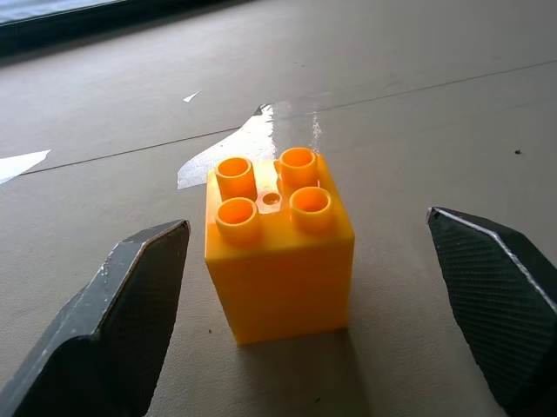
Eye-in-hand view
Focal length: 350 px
need width of the yellow cube at (x=279, y=234)
Measure in m. Number only.
=> 0.033
Along its longest axis, how long is the yellow cube at (x=279, y=234), in m? Number only.
=> 0.050
Find the distance between the yellow cube at (x=279, y=234) and the camera. Measure in m. Number only.
=> 0.077
